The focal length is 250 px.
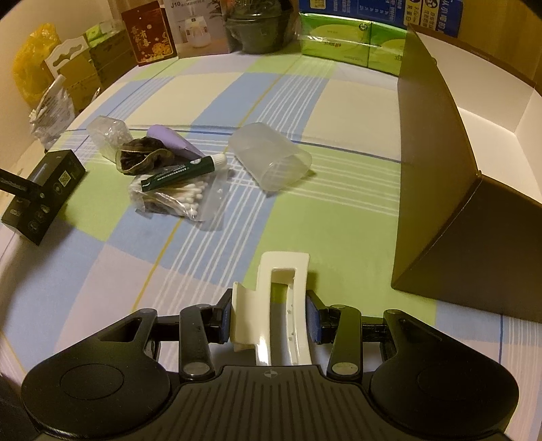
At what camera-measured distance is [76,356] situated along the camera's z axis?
5.0 centimetres

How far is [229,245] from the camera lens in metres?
0.202

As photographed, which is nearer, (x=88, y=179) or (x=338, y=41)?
(x=88, y=179)

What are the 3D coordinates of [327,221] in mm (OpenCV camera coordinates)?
(48, -12, 208)

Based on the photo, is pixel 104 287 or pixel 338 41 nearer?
pixel 104 287

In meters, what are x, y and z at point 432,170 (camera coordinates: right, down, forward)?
(0.097, -0.039, 0.126)

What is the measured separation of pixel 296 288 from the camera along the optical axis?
0.135 metres

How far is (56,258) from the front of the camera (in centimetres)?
20.8

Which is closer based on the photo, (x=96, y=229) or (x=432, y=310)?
(x=432, y=310)

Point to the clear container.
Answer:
[271, 156]

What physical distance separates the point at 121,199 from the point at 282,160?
179mm

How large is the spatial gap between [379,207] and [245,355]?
0.540 feet

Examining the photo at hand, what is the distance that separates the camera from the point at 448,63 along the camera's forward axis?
244 mm

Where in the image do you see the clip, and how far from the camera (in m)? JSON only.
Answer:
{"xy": [278, 305], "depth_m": 0.149}

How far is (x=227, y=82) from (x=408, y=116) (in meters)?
0.289

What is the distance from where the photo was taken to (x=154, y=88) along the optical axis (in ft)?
1.284

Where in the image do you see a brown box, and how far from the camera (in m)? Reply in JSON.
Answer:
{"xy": [440, 189], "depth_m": 0.108}

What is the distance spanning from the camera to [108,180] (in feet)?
0.868

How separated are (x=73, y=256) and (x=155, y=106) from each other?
275 millimetres

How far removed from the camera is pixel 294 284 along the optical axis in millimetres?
135
